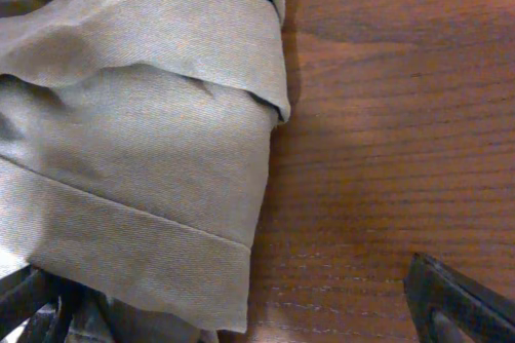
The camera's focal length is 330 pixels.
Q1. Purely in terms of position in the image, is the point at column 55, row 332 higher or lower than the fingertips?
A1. lower

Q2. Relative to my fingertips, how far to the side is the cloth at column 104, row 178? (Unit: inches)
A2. 1.4 to the left

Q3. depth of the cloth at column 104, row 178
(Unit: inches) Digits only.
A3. 3.3

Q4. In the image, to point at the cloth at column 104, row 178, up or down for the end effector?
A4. up

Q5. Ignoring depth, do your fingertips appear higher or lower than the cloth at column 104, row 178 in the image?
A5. lower

